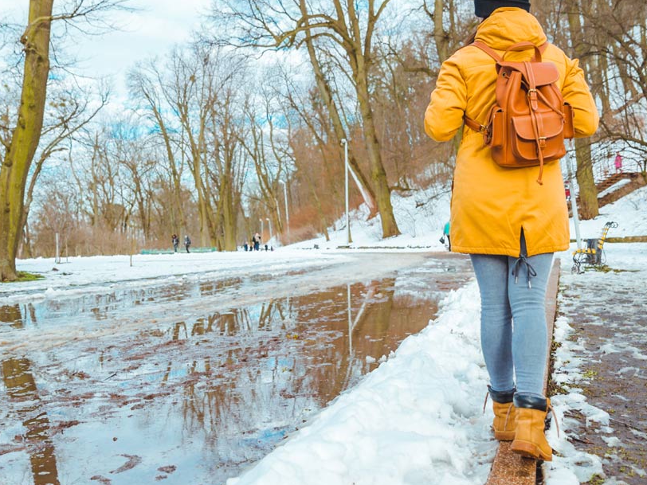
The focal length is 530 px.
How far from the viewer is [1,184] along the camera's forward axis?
45.9 ft

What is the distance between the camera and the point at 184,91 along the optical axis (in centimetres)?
3609

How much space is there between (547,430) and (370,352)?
6.66 feet

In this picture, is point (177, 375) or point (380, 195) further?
point (380, 195)

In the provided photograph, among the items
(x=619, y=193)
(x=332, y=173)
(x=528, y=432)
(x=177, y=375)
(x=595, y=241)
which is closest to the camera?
(x=528, y=432)

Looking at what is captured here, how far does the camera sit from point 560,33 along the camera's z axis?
1723 cm

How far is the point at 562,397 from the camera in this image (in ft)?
9.16

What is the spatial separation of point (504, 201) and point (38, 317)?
657 centimetres

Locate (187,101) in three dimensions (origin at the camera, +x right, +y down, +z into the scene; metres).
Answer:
(-8.75, -9.23, 36.20)

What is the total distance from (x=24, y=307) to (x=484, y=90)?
307 inches

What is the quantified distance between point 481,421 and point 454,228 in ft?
3.28

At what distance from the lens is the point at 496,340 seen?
7.66 feet

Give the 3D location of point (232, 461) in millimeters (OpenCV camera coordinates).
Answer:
(-388, 951, 2379)

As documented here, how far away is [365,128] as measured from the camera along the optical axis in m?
24.6

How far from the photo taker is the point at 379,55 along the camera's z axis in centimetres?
3155

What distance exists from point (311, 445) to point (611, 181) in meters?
28.0

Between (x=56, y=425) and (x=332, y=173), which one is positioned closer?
(x=56, y=425)

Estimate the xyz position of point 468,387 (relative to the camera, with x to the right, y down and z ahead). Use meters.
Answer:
(0.85, 0.85, 3.07)

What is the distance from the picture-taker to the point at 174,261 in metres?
21.5

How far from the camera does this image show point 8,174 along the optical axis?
1311 centimetres

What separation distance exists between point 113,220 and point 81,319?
44.3 meters

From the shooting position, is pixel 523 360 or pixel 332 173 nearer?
pixel 523 360

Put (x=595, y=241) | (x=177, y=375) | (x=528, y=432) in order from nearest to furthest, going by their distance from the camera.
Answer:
1. (x=528, y=432)
2. (x=177, y=375)
3. (x=595, y=241)
